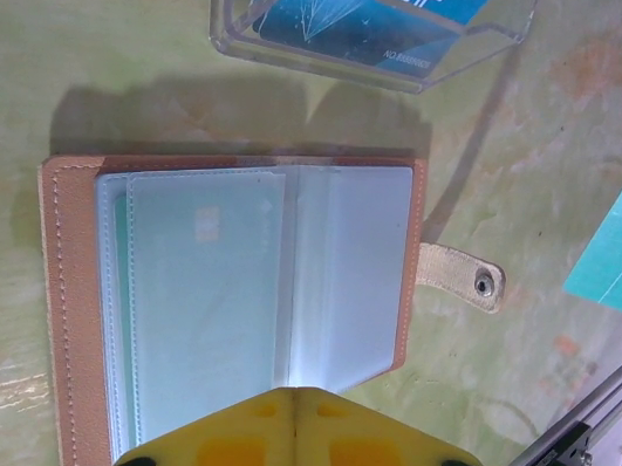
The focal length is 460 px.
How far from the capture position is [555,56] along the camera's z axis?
0.949 feet

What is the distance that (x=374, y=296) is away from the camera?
19.9cm

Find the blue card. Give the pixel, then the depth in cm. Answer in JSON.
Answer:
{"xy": [361, 12], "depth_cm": 14.9}

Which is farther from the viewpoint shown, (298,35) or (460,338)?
(460,338)

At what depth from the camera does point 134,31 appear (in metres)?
0.126

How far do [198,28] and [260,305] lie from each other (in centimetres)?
9.1

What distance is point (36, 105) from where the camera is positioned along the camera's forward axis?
0.373ft

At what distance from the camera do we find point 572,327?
1.349 ft

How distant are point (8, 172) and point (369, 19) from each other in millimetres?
118

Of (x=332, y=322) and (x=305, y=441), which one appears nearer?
(x=305, y=441)

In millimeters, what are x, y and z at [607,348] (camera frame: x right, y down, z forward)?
(314, 122, 496)

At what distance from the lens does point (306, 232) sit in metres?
0.166

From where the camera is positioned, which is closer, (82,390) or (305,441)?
(305,441)

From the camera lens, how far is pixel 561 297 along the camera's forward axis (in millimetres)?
380

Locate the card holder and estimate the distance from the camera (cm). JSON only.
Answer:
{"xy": [207, 299], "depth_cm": 14.5}

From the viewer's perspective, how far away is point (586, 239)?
1.271ft

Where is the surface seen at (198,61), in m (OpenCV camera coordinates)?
(-0.034, -0.052, 0.140)

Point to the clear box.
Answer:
[234,12]

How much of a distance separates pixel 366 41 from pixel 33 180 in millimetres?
116

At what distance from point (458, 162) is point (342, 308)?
108 millimetres
